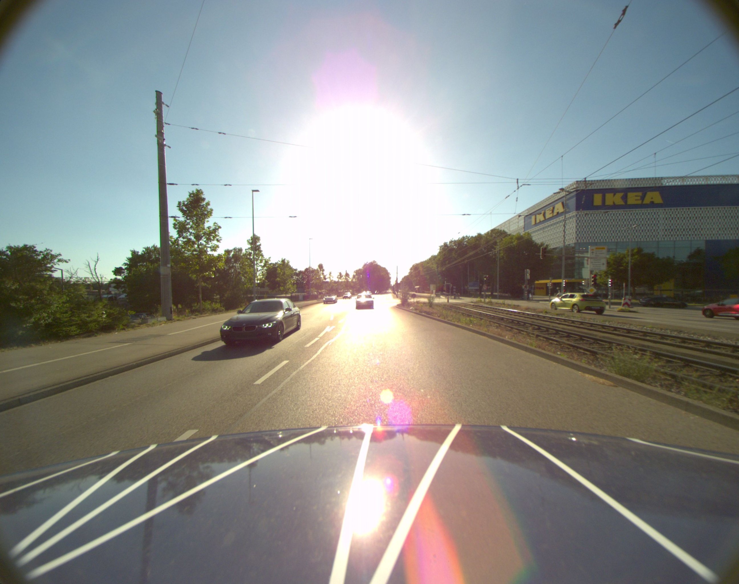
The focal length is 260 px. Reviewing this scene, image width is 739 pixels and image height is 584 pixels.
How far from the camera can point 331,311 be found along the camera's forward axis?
74.7 feet

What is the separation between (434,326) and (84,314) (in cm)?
1336

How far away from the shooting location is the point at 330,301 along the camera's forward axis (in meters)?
38.7

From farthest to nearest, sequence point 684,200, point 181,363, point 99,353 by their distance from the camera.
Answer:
point 684,200
point 99,353
point 181,363

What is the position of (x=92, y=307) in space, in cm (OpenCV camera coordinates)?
(-1103, 48, 1028)

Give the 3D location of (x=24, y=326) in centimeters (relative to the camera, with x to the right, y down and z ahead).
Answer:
(-1010, 93, 758)

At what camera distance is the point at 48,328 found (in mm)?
8383

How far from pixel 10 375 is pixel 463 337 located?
1087cm

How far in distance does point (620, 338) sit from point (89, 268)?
67.5 feet

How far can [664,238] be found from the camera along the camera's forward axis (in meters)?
69.5

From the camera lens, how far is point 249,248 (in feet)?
99.7

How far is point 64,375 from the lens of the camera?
18.2 ft

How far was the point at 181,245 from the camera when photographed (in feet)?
55.8

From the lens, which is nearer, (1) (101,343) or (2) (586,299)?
(1) (101,343)

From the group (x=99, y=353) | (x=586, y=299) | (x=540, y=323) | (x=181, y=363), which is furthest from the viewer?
(x=586, y=299)

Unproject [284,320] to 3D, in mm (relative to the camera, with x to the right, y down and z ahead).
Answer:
(-3121, 941, 9367)

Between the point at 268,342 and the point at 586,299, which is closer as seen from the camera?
the point at 268,342

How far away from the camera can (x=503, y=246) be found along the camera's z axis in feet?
223

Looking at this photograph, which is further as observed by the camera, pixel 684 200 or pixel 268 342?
pixel 684 200

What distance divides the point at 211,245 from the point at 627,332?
24221mm

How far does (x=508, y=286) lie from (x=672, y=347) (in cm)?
6600

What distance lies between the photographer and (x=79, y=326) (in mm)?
9123

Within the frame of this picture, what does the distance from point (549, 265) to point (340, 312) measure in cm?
6240
